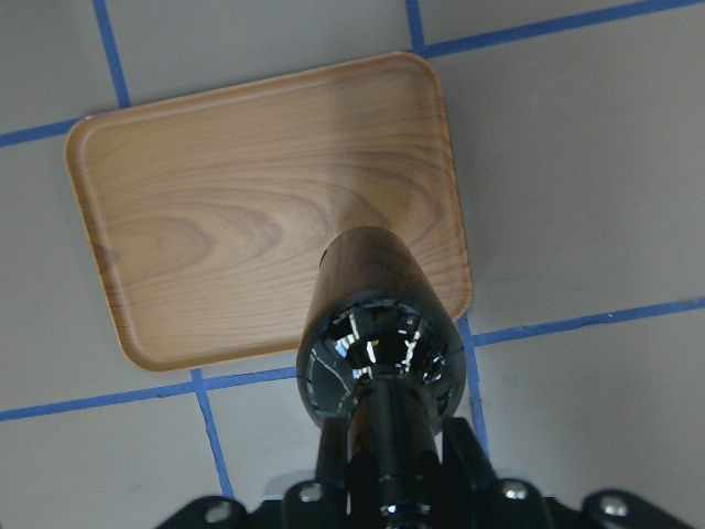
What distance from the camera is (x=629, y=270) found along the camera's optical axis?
429 millimetres

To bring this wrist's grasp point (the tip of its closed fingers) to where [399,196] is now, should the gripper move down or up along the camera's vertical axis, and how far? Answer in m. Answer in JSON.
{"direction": "up", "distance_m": 0.113}

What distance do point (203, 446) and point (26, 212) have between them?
0.853ft

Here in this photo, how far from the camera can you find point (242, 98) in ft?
1.341

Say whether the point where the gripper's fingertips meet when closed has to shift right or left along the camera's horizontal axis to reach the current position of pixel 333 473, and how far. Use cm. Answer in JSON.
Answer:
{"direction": "left", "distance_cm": 1.8}

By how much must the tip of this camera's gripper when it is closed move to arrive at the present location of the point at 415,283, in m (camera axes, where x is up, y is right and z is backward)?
(0.049, 0.014, -0.066)

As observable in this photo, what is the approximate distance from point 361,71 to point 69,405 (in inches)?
15.67

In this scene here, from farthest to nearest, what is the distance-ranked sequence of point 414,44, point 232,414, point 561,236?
point 232,414 → point 561,236 → point 414,44

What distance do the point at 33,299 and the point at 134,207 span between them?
130mm

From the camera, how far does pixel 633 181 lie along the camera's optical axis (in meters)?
0.414

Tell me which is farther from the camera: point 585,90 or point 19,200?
point 19,200

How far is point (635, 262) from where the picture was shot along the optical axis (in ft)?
1.402

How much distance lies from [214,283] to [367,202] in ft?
0.492

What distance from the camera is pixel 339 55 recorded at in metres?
0.402

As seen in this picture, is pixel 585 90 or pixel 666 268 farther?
pixel 666 268

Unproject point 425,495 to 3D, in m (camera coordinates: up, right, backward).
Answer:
(-0.059, 0.017, -0.129)

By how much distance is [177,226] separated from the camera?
1.417ft

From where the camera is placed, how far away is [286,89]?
40.6 centimetres

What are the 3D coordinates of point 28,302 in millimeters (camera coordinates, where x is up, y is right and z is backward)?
(-35, -294, -453)

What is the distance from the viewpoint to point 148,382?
1.525 ft

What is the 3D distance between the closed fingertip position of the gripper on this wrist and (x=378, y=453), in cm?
1.8

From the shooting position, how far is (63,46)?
1.340 feet

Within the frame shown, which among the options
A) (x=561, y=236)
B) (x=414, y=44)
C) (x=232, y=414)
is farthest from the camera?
(x=232, y=414)

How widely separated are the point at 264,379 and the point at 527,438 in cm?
24.4

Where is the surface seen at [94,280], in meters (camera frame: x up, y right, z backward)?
(-0.015, -0.231, -0.447)

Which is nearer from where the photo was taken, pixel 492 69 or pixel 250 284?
pixel 492 69

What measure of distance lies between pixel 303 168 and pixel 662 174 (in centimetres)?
29.2
